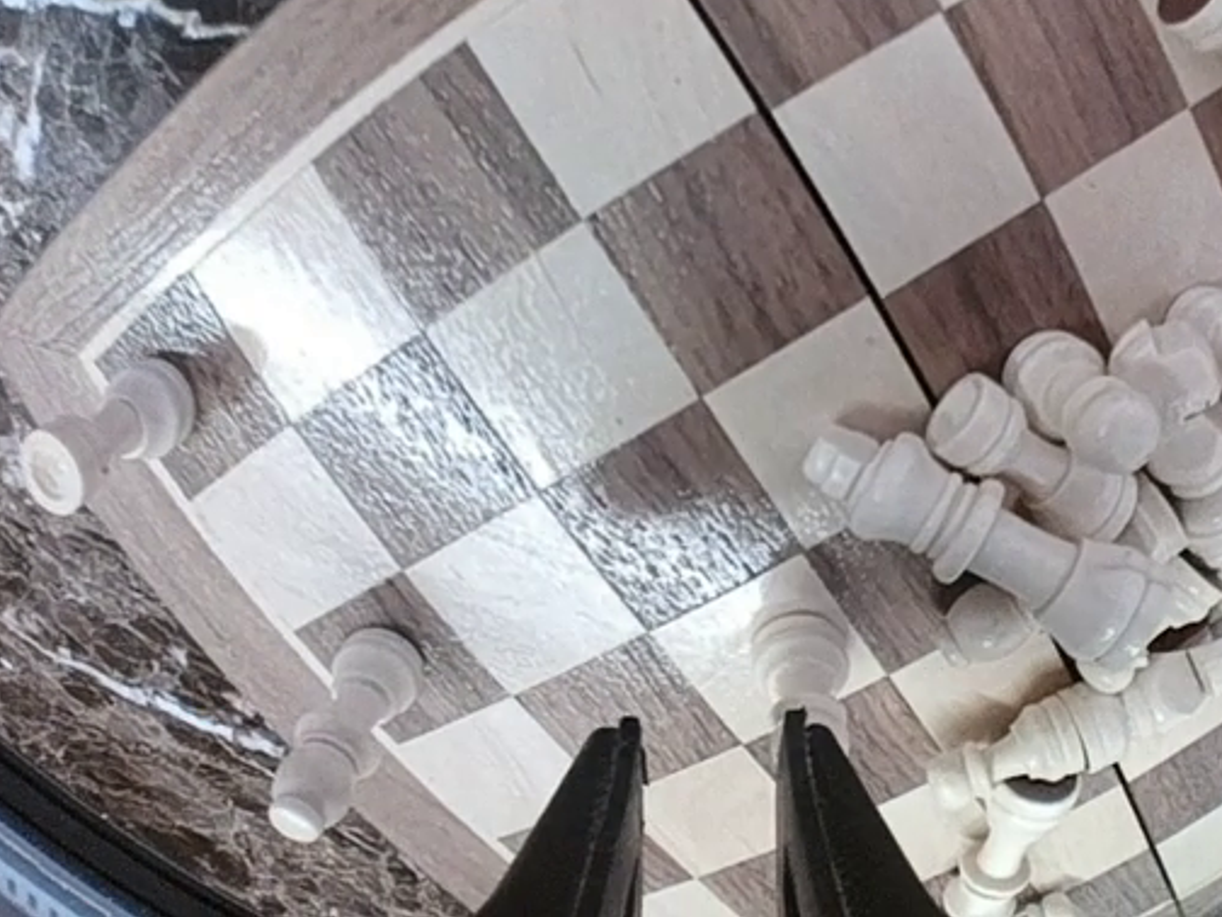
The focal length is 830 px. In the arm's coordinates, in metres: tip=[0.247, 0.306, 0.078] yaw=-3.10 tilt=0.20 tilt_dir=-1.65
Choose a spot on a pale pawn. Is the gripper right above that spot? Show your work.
Pale pawn: pixel (980, 435)
Going straight down, the gripper lands at: (705, 601)
Error right in the image: about 0.037 m
Error up in the image: about 0.033 m
Image right, in the arm's axes = (cos(yaw), sin(yaw)) = (cos(-3.10), sin(-3.10)) = (-0.999, -0.042)
Image up, in the arm's axes = (-sin(yaw), cos(yaw)) = (0.042, -0.999)
Move = error right * image right + error up * image up = 0.037 * (-0.999, -0.042) + 0.033 * (0.042, -0.999) = (-0.036, -0.035) m
Goal = tip + move = (0.247, 0.306) + (-0.036, -0.035) = (0.211, 0.271) m
Distance to move = sqrt((-0.036)^2 + (-0.035)^2) = 0.050 m
Lined up (within 0.02 m)? 0.050 >= 0.02, so no
